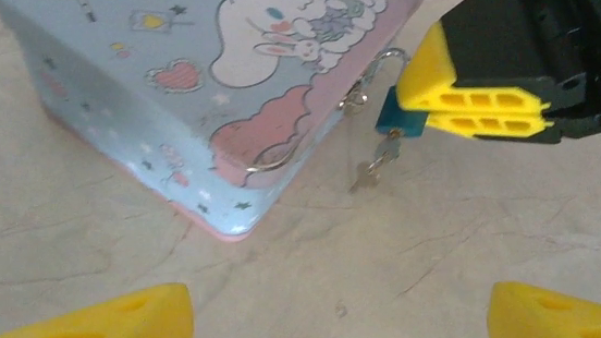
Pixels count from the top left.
(1) How far off is the key at (375, 167) from the hand's fingertips? No need to be exact. Don't use digits.
Solution: fifteen centimetres
(2) In the wrist camera image, what side-to-side and up-down translation aligns the tool tip with the Cinnamoroll tin at (148, 57)? No need to be exact. Don't use digits.
Solution: left by seven centimetres; up by three centimetres
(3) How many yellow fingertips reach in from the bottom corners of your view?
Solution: Two yellow fingertips reach in from the bottom corners.
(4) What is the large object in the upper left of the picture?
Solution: It is a pale blue and pink box decorated with cartoon characters, hearts and stars.
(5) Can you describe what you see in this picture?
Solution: A black and yellow gripper is at a small teal item with keys hanging from it, beside a pale blue and pink cartoon-decorated box on a light, veined surface.
(6) What is the Euclidean distance from the gripper fingertips to the padlock at (389, 115)? No need to be exact. Don't use digits.
Solution: thirteen centimetres
